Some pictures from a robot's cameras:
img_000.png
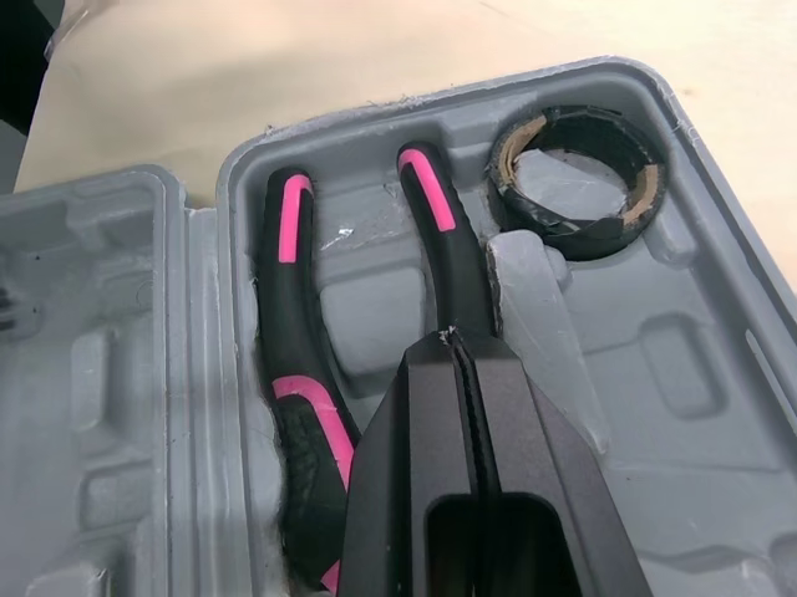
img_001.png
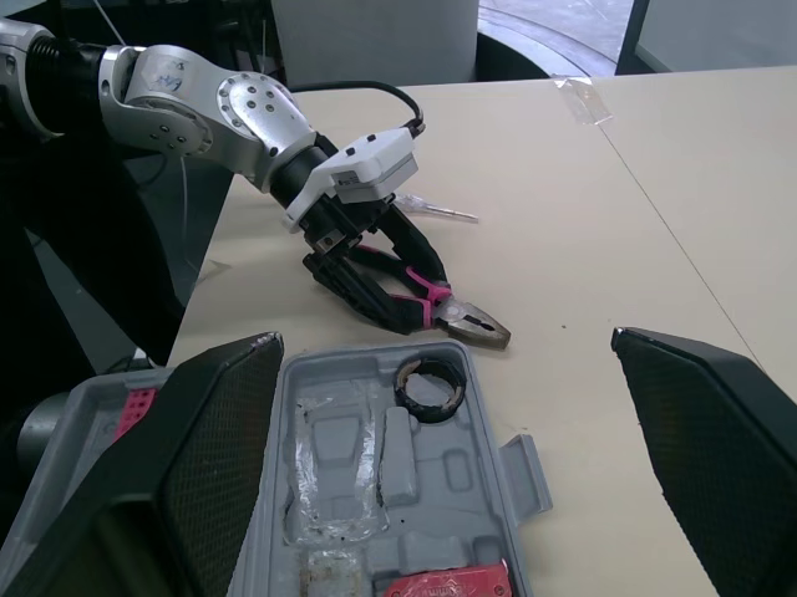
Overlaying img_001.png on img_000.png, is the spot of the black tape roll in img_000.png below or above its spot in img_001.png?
Above
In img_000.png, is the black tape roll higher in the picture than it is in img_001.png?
Yes
